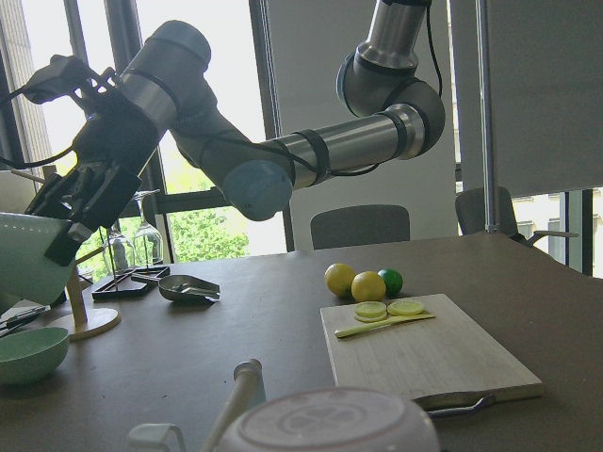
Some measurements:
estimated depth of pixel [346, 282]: 90.0 centimeters
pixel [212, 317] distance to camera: 89.0 centimeters
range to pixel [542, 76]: 234.7 centimeters
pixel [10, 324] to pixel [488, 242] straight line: 121.8 centimeters
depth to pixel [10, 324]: 100.0 centimeters
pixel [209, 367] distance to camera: 68.0 centimeters
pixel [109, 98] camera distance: 44.0 centimeters
